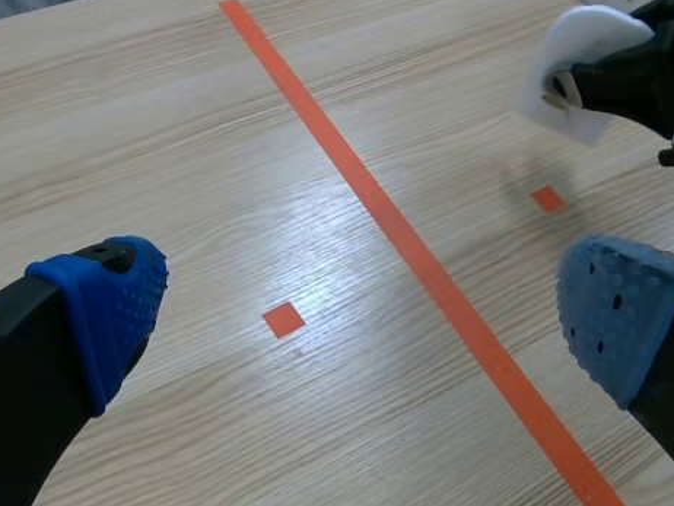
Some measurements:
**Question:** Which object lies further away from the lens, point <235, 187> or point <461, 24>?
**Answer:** point <461, 24>

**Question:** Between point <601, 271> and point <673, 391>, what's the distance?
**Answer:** 24 mm

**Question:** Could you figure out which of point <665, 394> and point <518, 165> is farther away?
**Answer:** point <518, 165>

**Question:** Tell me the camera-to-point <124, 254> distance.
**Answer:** 105 mm

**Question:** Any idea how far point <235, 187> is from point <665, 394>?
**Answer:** 351 mm

